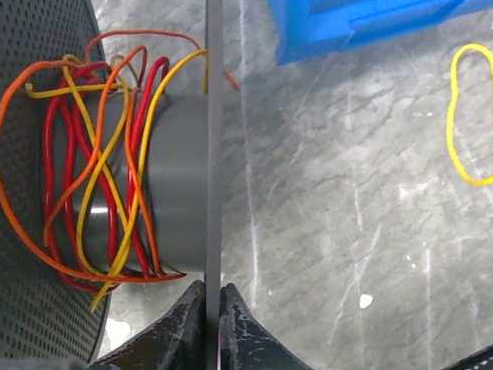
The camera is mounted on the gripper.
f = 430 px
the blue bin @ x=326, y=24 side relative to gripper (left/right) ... right
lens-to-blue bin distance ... 24cm
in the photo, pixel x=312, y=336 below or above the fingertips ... below
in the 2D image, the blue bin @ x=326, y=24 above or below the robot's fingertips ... above
